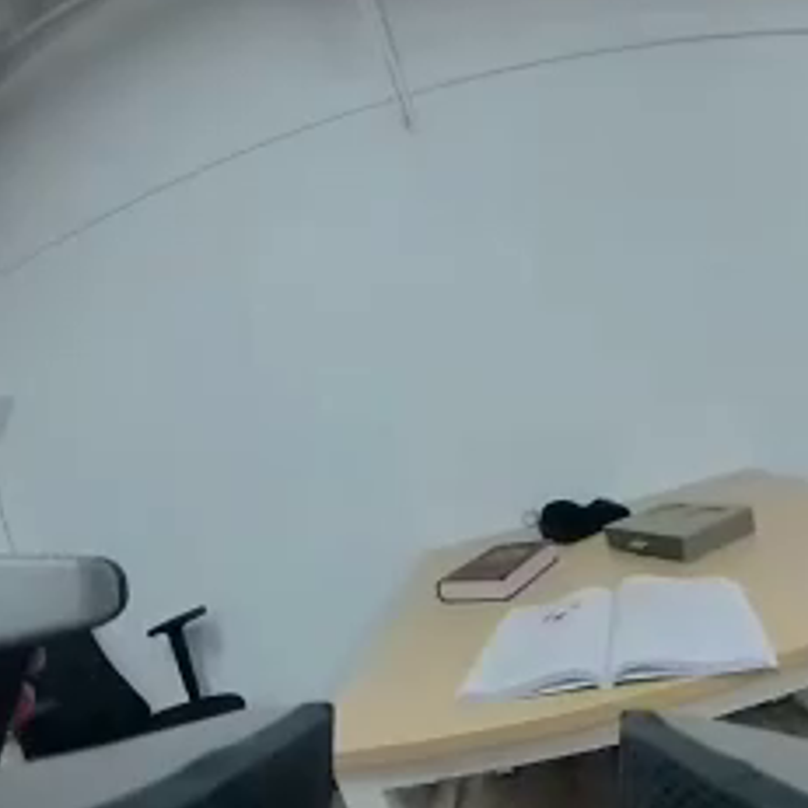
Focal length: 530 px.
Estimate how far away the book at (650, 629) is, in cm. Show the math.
Actual size ≈ 36.0 cm
Edge pixels: (482, 649), (757, 617)
Size in pixels = √((757 - 482)² + (649 - 617)²) = 277 px
Distance from the camera = focal length · actual size / size in pixels = 530 · 36.0 / 277 = 68.9 cm
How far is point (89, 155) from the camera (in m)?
1.475
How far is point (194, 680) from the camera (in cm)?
151.2
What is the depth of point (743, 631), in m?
0.570
